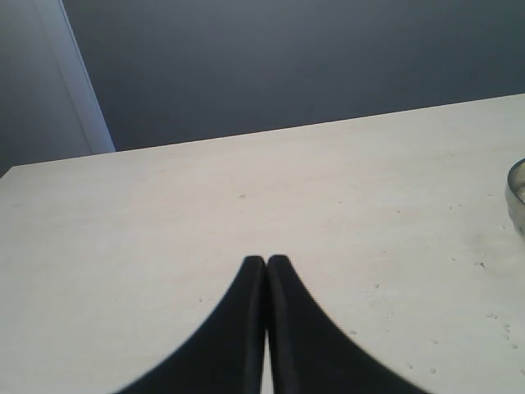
The steel bowl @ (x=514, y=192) is positioned to the gripper's right.
The camera's distance to the steel bowl comes out to three hundred sixty-four millimetres.
